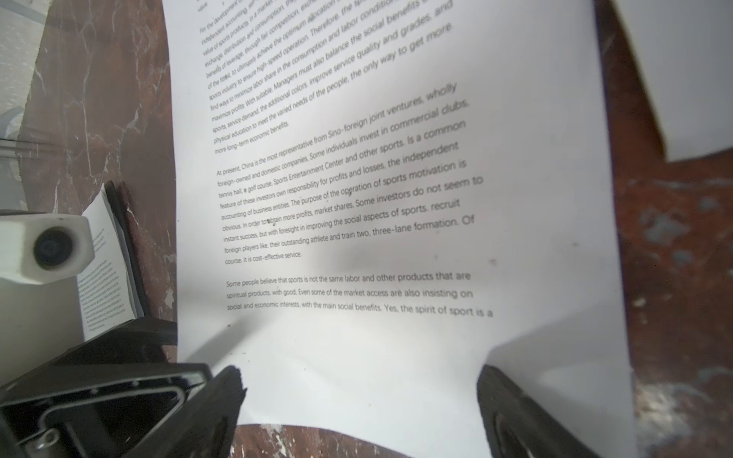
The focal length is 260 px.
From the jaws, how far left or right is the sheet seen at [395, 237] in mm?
Right by 17 mm
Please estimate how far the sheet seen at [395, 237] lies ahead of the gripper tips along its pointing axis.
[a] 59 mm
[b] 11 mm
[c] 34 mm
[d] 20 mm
c
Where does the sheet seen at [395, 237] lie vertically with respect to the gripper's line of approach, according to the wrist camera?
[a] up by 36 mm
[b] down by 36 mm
a
